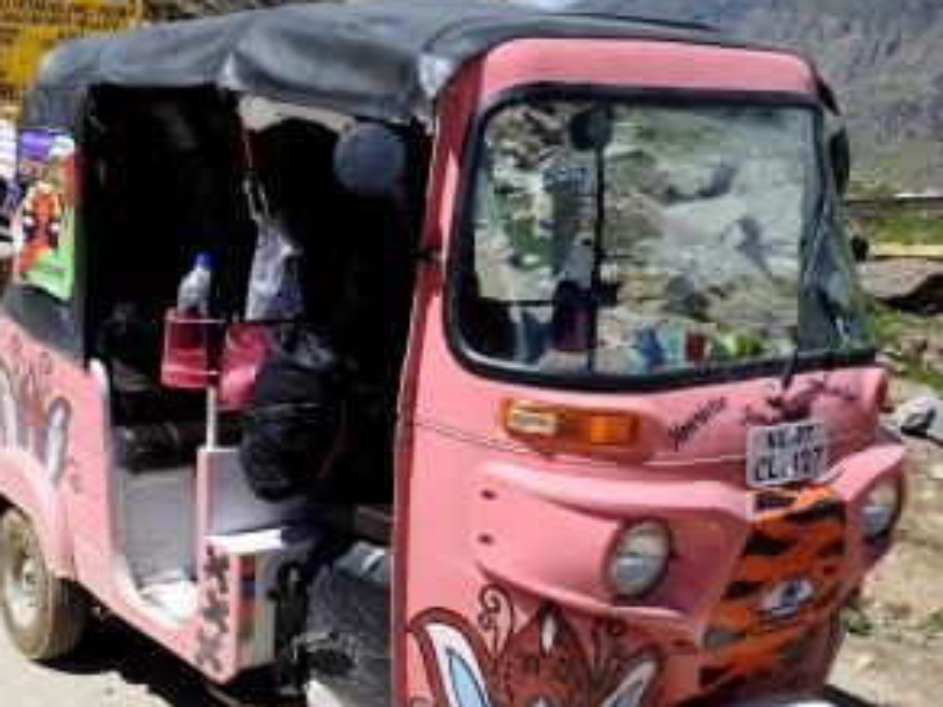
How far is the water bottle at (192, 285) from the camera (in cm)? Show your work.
Opposite edges: (199, 253), (194, 317)
Physical span ≈ 24.7 cm
Span in the image = √((199 − 194)² + (317 − 253)²) = 64 px
Focal length ≈ 1410 px
Depth = focal length × physical span / span in the image = 1410 × 24.7 / 64 = 544.2 cm
